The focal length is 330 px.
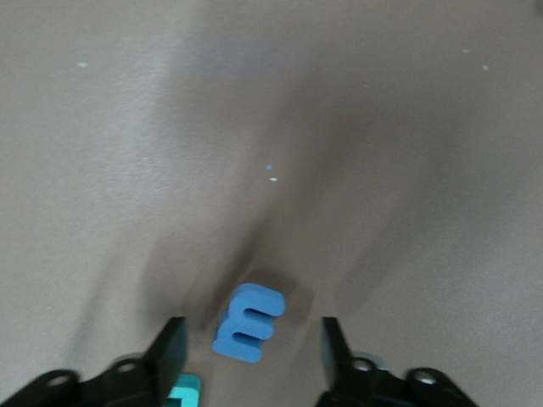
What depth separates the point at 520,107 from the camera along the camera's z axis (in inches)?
5.45

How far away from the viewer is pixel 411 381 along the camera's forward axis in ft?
0.334

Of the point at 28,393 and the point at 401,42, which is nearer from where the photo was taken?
the point at 28,393

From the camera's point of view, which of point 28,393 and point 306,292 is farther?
point 306,292

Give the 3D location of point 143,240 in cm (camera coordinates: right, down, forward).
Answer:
(-5.7, 1.5, 14.4)

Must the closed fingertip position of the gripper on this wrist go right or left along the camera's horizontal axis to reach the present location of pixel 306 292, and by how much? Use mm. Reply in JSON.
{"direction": "right", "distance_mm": 26}

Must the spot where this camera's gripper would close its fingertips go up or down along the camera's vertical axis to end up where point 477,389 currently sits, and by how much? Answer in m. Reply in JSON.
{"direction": "down", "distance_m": 0.038}

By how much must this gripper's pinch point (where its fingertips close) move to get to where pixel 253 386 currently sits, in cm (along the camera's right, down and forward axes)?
(-0.1, 3.1, 0.5)

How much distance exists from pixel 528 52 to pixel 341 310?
136 mm

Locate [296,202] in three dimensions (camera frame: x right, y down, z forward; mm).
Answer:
(10, -2, 144)

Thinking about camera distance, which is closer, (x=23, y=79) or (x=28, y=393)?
(x=28, y=393)

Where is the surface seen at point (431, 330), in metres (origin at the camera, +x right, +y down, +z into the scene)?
(0.080, 0.063, 0.167)

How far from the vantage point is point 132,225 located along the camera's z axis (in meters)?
0.142

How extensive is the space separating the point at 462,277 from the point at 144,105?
16.4cm

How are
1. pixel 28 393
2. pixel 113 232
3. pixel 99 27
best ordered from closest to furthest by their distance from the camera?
pixel 28 393 → pixel 99 27 → pixel 113 232

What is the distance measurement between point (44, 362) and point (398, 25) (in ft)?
0.716

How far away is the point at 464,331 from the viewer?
168 millimetres

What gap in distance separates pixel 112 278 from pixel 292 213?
0.284 ft

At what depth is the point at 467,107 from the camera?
5.40 inches

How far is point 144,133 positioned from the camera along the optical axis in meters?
0.132

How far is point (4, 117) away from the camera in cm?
12.7

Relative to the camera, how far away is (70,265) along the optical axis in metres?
0.145

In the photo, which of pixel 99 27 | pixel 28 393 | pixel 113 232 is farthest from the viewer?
pixel 113 232

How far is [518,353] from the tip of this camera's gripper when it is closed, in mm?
142

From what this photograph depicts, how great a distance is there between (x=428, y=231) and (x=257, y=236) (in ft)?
0.258

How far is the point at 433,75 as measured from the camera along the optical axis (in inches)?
5.22

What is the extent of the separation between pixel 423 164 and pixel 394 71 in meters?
0.041
